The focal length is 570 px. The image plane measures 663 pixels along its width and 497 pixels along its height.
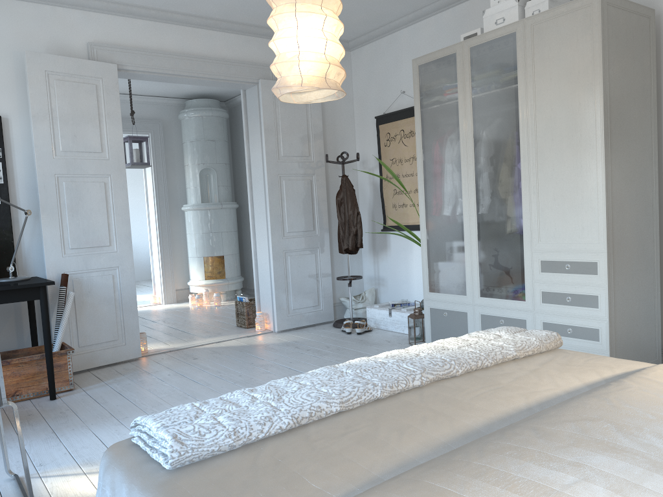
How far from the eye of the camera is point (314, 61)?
238 centimetres

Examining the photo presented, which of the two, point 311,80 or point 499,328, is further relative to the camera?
point 311,80

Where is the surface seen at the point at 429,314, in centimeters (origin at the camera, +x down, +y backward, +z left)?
(42, -432, -74)

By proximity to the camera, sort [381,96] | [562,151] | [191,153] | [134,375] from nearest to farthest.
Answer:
[562,151] → [134,375] → [381,96] → [191,153]

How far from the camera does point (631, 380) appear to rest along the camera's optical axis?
1.46 meters

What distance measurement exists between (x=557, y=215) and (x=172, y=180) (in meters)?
5.84

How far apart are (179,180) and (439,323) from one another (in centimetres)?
503

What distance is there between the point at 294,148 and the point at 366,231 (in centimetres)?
118

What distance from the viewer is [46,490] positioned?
237 cm

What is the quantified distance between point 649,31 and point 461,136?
123 cm

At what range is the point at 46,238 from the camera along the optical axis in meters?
4.13

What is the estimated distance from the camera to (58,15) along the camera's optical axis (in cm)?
430

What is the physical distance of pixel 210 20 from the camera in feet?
16.1

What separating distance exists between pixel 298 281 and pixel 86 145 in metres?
2.21

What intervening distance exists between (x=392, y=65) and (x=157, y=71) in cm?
216

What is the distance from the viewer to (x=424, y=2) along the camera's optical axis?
15.9ft

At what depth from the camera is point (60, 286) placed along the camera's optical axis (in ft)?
13.4

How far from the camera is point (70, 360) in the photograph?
12.6ft

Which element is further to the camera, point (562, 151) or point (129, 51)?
point (129, 51)

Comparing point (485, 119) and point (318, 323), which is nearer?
point (318, 323)

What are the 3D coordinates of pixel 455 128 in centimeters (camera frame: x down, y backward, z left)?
(-153, -672, -145)

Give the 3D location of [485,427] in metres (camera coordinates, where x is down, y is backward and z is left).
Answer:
(0.39, -1.33, -0.35)

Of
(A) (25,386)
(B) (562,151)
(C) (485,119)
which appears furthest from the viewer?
(C) (485,119)
